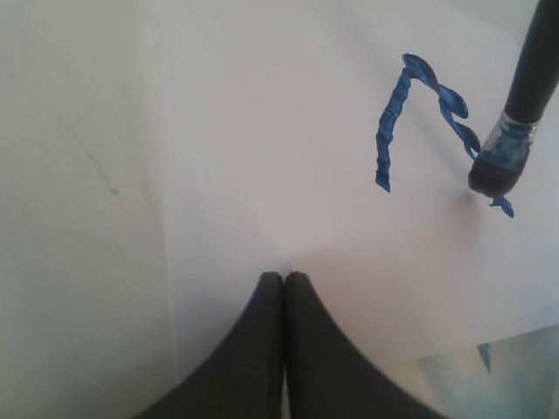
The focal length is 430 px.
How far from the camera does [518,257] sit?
20.7 cm

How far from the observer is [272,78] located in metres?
0.17

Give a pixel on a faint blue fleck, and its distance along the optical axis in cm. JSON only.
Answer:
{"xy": [100, 169], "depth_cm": 11.8}

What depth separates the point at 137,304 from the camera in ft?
0.36

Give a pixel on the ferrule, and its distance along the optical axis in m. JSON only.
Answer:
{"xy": [511, 140], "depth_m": 0.159}

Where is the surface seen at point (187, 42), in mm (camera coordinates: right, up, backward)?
(-33, 53, -155)

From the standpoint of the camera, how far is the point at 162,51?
147 mm

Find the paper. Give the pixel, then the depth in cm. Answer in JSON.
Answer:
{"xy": [279, 157], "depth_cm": 15.4}

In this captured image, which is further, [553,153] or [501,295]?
[553,153]

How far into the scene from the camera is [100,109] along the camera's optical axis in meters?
0.13

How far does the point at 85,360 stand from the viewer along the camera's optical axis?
0.10 meters

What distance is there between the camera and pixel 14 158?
0.356 feet

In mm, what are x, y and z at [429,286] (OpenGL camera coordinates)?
(58, -37, -167)

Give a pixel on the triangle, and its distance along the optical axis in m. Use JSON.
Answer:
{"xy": [419, 114], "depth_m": 0.214}

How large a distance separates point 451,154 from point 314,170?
93 millimetres

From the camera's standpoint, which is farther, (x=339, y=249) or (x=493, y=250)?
(x=493, y=250)

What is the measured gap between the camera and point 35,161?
11.1cm

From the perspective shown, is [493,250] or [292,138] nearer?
[292,138]

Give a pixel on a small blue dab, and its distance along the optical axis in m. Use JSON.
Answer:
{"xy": [502, 205], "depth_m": 0.220}

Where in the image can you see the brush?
(524, 97)

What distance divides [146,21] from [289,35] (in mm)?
64

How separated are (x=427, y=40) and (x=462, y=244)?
12.8 cm

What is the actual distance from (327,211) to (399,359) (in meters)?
0.05
